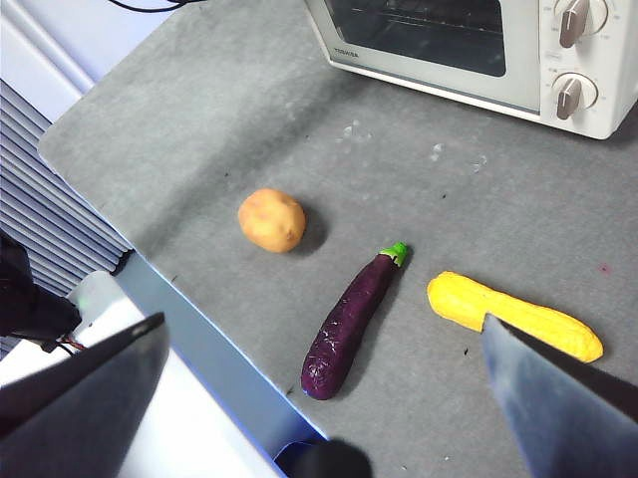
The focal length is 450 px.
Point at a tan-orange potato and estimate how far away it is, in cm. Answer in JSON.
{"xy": [271, 220], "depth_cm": 45.7}
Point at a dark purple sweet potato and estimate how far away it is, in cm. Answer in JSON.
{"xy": [351, 323], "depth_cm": 39.3}
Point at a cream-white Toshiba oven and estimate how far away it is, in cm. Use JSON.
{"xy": [469, 45], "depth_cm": 42.3}
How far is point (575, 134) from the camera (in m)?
0.45
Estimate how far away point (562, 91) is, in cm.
37.2
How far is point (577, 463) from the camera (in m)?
0.09
